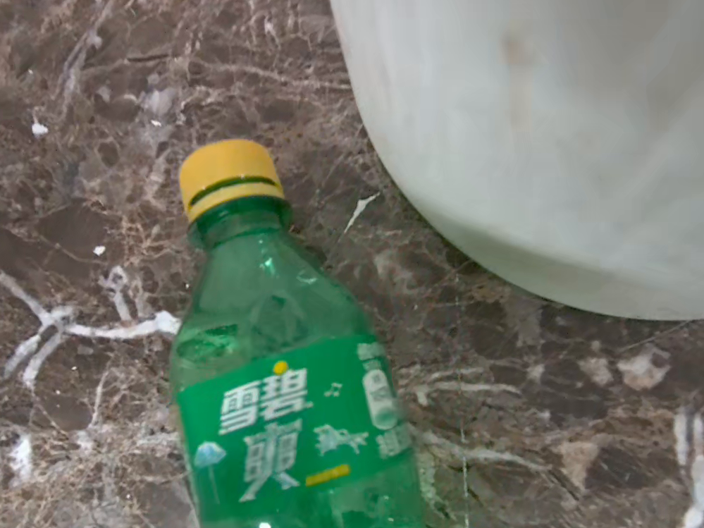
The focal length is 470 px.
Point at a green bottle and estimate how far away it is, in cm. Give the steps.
Pixel: (298, 447)
Edges: (191, 482), (408, 432)
Size in the image = √((408 - 191)² + (482 - 432)²) = 223 px
Physical size ≈ 5.6 cm
Distance = focal length × physical size / size in the image = 470 × 5.6 / 223 = 11.8 cm
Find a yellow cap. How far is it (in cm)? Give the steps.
Pixel: (227, 172)
Edges: (181, 187), (273, 163)
Size in the image = √((273 - 181)² + (187 - 163)²) = 95 px
Physical size ≈ 2.7 cm
Distance = focal length × physical size / size in the image = 470 × 2.7 / 95 = 13.4 cm
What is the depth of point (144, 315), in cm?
17.9
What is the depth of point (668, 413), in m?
0.156
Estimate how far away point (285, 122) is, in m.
0.183
